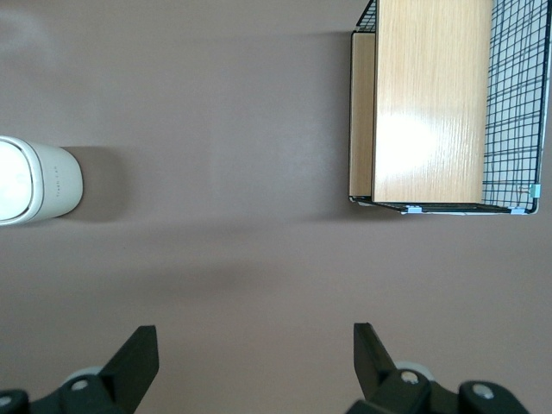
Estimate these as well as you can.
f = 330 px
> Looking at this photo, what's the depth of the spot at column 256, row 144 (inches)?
23.9 in.
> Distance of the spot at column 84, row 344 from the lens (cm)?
62.9 cm.
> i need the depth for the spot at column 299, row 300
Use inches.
24.8 in.
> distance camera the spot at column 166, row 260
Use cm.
62.0 cm.
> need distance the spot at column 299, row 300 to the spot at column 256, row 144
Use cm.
30.4 cm.
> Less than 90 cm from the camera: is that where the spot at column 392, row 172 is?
Yes.
